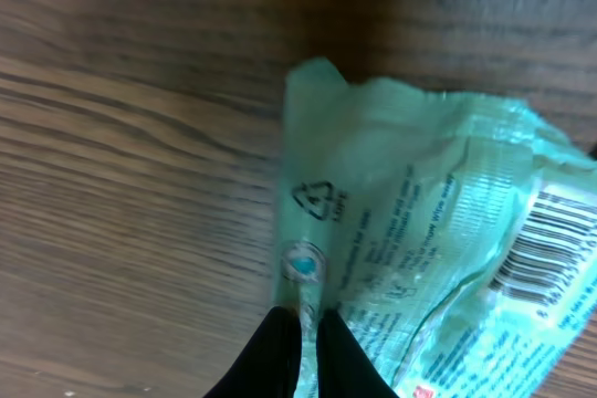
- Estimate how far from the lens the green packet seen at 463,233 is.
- The camera is 72 mm from the green packet seen at 463,233.
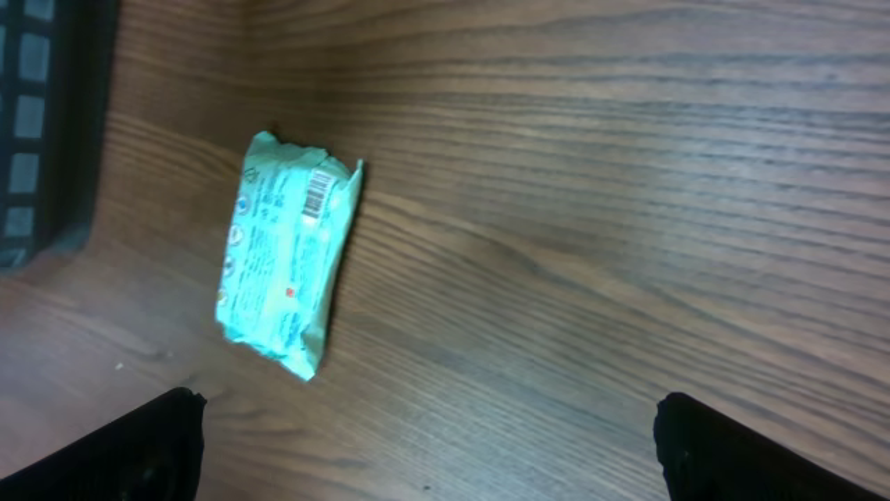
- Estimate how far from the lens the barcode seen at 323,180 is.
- The camera is 244 mm from the barcode seen at 323,180.
